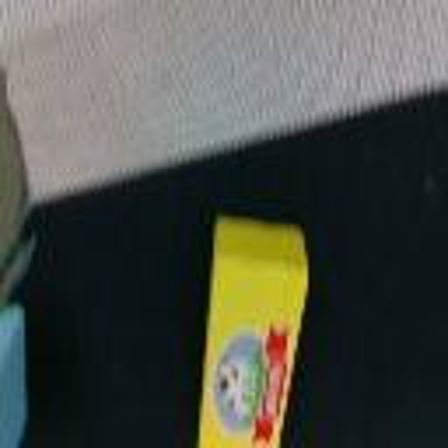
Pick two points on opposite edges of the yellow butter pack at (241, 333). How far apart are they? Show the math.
Physical size ≈ 3.4 cm
Endpoints: (206, 331), (294, 338)
Apparent size = √((294 − 206)² + (338 − 331)²) = 88 px
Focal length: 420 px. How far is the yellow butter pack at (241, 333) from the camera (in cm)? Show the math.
Distance from the camera = focal length × physical size / apparent size = 420 × 3.4 / 88 = 16.2 cm
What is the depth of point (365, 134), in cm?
15.7
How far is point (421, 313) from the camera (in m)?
0.185
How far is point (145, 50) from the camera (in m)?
0.147
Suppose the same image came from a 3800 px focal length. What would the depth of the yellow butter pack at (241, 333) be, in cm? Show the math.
Distance from the camera = focal length × physical size / apparent size = 3800 × 3.4 / 88 = 146.8 cm
